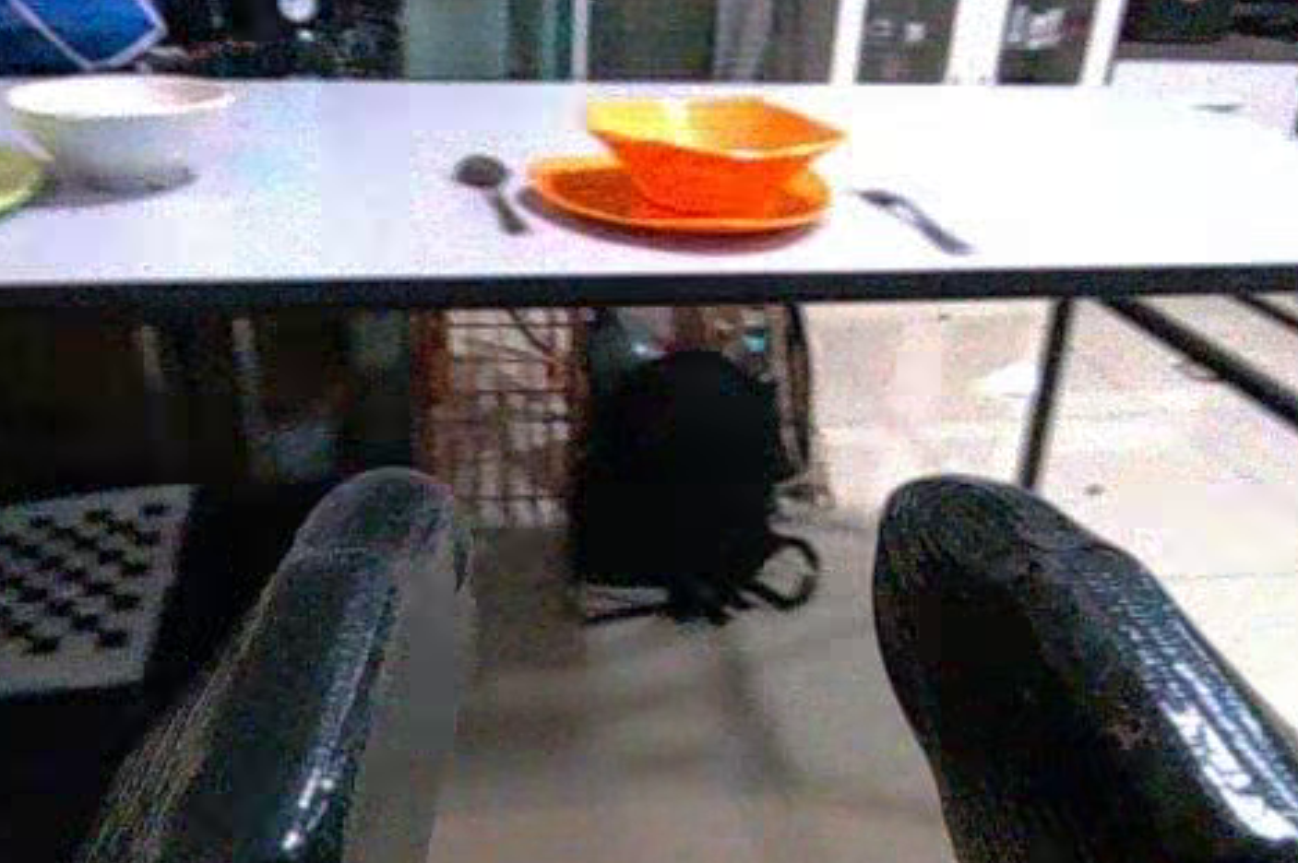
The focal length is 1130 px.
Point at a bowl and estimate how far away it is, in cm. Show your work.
Pixel: (117, 134)
Edges: (29, 132), (208, 132)
Size in the image = 208 − 29 = 179 px
True size ≈ 11.2 cm
Distance = focal length × true size ÷ size in the image = 1130 × 11.2 ÷ 179 = 70.7 cm
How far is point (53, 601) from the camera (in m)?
1.06
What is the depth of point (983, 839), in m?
0.08
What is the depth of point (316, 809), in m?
0.06
